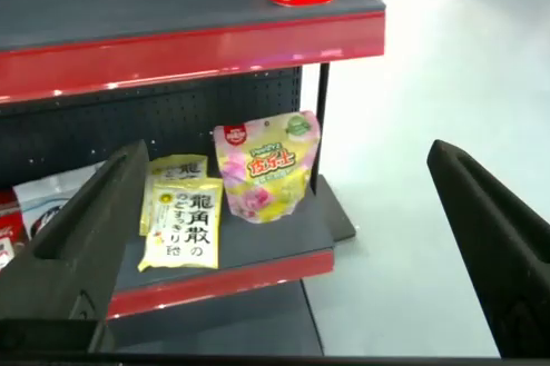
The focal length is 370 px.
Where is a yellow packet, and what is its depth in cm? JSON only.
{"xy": [182, 221], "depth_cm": 65.1}
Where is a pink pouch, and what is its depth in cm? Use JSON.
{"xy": [265, 166], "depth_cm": 60.2}
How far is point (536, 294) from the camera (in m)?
0.075
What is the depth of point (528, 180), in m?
1.432
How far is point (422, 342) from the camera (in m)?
1.026
